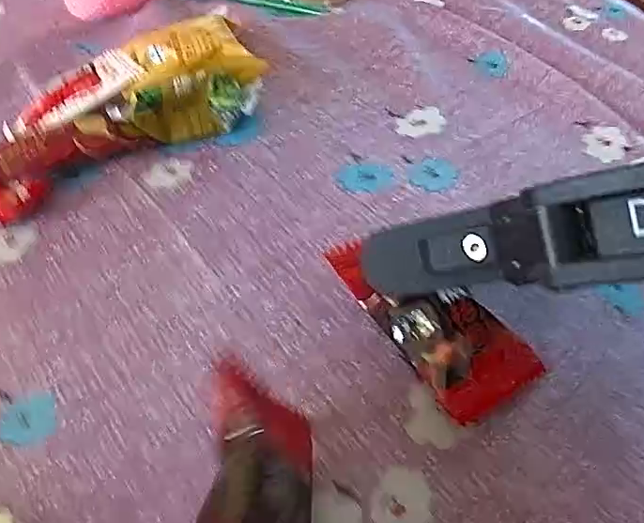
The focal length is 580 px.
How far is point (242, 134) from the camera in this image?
249 mm

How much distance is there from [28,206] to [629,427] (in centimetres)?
22.1

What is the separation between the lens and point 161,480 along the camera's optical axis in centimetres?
13.3

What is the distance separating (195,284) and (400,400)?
0.07m

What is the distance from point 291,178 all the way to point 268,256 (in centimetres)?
4.5

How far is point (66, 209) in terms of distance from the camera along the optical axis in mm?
213

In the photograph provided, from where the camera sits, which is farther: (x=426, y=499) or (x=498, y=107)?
(x=498, y=107)

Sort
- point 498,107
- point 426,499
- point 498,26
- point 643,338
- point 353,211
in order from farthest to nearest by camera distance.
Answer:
point 498,26 > point 498,107 > point 353,211 > point 643,338 > point 426,499

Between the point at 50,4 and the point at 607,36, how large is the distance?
438 mm

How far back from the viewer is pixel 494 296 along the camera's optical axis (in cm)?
18.1

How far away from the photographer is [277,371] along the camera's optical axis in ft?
0.52

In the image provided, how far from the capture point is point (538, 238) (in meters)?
0.09

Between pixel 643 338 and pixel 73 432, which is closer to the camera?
pixel 73 432

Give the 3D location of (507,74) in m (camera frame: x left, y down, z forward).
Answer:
(-0.103, -0.109, 0.304)

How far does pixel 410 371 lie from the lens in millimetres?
159

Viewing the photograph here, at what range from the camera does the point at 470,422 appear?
0.15 metres

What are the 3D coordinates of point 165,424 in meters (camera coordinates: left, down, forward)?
(0.041, 0.042, 0.144)

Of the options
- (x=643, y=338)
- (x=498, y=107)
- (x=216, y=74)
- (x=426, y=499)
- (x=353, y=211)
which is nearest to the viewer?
(x=426, y=499)

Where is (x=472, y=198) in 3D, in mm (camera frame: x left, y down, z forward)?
(-58, -26, 219)

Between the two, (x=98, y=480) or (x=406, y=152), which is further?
(x=406, y=152)

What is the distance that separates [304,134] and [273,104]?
0.104ft

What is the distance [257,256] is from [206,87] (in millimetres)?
87

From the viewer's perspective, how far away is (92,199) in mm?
217
